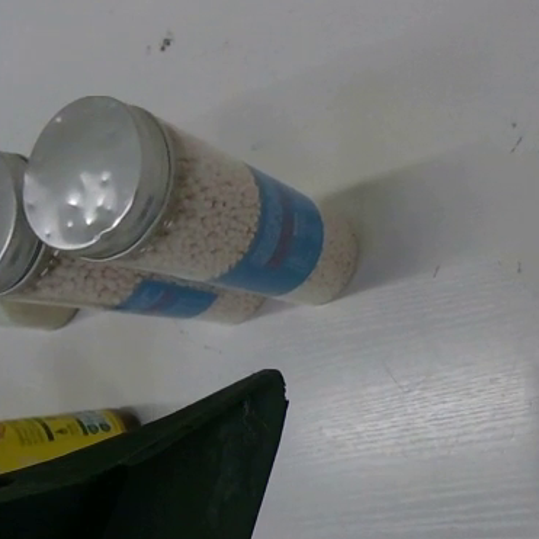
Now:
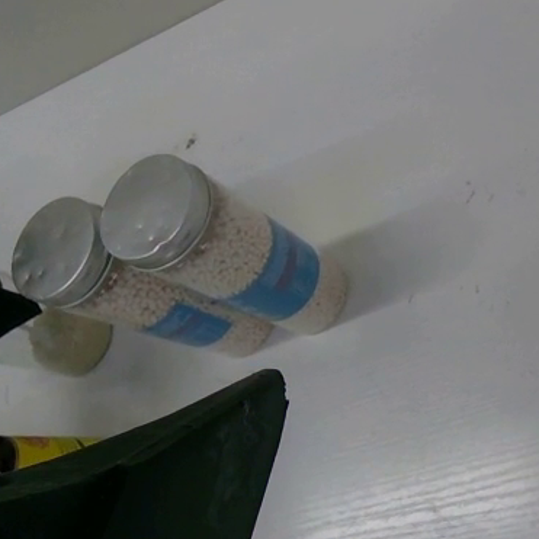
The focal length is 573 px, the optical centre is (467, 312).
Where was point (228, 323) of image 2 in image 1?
[213, 294]
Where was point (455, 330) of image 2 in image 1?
[491, 316]
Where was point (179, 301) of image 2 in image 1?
[146, 277]
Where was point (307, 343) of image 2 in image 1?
[310, 314]
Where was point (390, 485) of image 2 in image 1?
[407, 495]
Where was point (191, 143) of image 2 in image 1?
[166, 44]
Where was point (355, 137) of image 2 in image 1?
[369, 49]
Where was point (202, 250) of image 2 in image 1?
[166, 231]
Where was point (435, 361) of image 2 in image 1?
[464, 351]
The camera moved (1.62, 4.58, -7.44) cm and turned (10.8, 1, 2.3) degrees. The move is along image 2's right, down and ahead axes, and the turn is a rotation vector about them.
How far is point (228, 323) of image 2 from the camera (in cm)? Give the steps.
Same point in image 1: (213, 294)
Lens distortion: small
With the camera's turn undone = (213, 294) rotated by (-10.8, -1, -2.3) degrees = (199, 414)
Disparity in y = 414 - 323 = 91 px
Pixels from centre = 414 - 312 = 102 px
Depth = (focal length * move down - pixels from centre * move ahead) / disparity = (573 * 4.58 - 102 * (-7.44)) / 91 = (2624.34 - (-758.88)) / 91 = 3383.22 / 91 = 37.2 cm
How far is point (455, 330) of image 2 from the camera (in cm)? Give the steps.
Same point in image 1: (491, 316)
Lens distortion: small
With the camera's turn undone = (491, 316) rotated by (-10.8, -1, -2.3) degrees = (484, 425)
Disparity in y = 425 - 330 = 95 px
Pixels from centre = 425 - 312 = 113 px
Depth = (focal length * move down - pixels from centre * move ahead) / disparity = (573 * 4.58 - 113 * (-7.44)) / 95 = (2624.34 - (-840.72)) / 95 = 3465.06 / 95 = 36.5 cm
